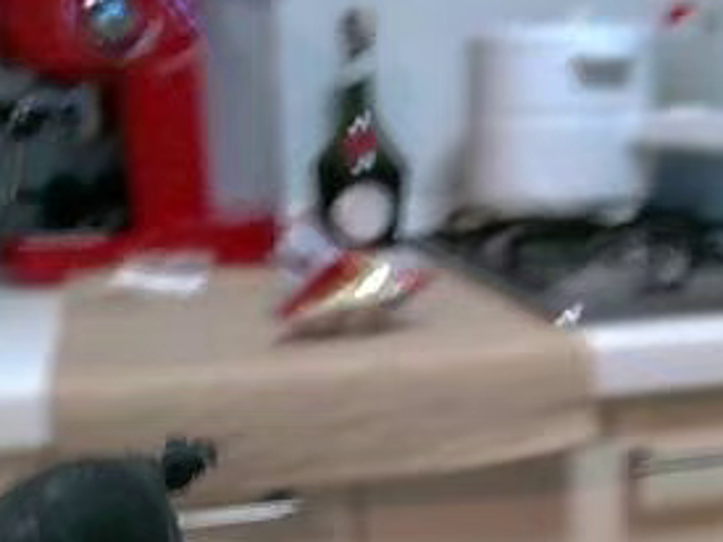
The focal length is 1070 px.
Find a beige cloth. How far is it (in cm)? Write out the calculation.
Location: (466, 382)
Edges: (53, 382), (590, 382)
Span in the image = 590 - 53 = 537 px
True span: about 32.3 cm
Distance = focal length * true span / span in the image = 1070 * 32.3 / 537 = 64.4 cm
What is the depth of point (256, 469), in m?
0.632
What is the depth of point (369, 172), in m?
1.050
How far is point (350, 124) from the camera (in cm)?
106.1
